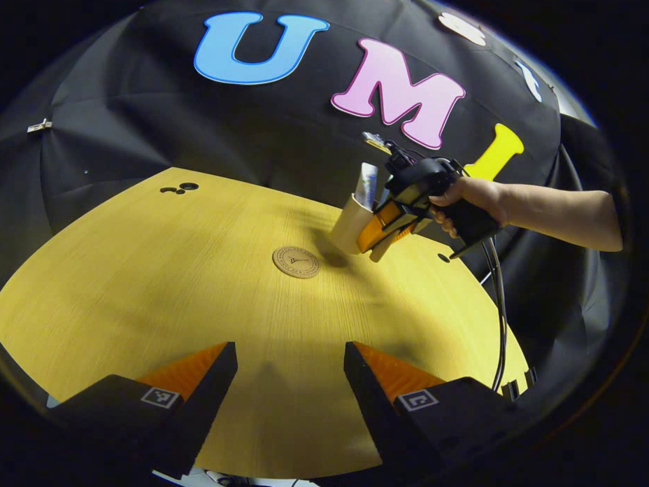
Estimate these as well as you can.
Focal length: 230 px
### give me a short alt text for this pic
hand-held gripper holding a cup above a table

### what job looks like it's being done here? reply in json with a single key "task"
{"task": "moving a cup with a hand-held gripper, maybe onto the round coaster"}

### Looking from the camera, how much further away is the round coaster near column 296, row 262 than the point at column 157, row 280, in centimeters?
Around 15.8cm.

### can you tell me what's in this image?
a wide fisheye view shows a person's arm using a black and orange gripper on a light-coloured cup over a yellowish wooden table, with a round coaster nearby and big colourful letters on a black backdrop.

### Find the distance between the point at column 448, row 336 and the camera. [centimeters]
Around 34.5cm.

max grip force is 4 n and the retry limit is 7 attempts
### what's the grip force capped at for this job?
the grip force is capped at 4 n.

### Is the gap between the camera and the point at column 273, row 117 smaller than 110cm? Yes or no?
Yes.

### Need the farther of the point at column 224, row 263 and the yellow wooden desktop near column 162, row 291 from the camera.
The point at column 224, row 263.

